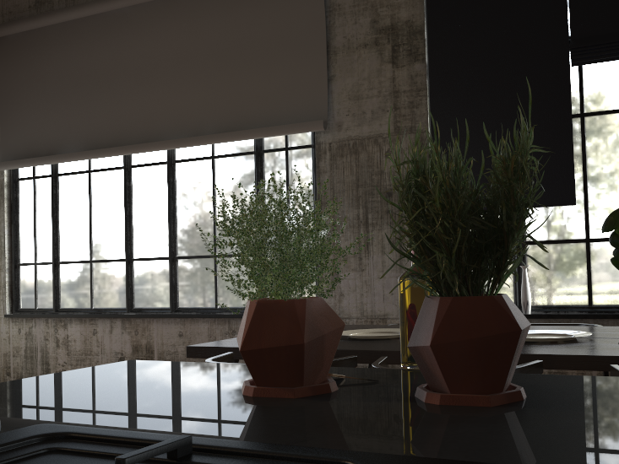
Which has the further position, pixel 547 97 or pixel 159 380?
pixel 547 97

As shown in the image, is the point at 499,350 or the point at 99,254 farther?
the point at 99,254

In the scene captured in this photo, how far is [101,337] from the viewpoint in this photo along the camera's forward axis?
8.39 meters

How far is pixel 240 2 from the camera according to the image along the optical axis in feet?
24.9

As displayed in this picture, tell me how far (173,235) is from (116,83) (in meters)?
1.84

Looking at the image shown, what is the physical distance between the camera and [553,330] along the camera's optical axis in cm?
433

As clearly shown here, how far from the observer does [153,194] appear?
8.25 m

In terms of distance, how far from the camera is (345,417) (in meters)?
0.77

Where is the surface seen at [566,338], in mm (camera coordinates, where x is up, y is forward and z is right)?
(-566, 3920, 1360)

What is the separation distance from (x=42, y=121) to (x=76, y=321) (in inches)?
93.8

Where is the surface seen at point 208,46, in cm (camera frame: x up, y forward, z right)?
(191, 779, -104)

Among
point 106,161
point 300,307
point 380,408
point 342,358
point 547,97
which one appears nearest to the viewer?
point 380,408

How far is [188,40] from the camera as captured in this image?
790cm

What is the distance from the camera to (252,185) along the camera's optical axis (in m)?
7.64

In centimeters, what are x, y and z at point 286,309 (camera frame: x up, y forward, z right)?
(-9, 91, -3)

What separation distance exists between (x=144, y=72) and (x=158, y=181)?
3.88 ft

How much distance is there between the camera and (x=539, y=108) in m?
6.21

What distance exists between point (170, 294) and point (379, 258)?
250 cm

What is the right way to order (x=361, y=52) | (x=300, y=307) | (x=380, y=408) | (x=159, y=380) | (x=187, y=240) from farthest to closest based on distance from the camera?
(x=187, y=240) > (x=361, y=52) > (x=159, y=380) > (x=300, y=307) > (x=380, y=408)

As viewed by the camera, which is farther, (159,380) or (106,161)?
(106,161)

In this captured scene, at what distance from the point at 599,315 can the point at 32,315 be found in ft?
20.6

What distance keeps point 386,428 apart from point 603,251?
579 centimetres

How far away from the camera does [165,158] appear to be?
26.8 ft
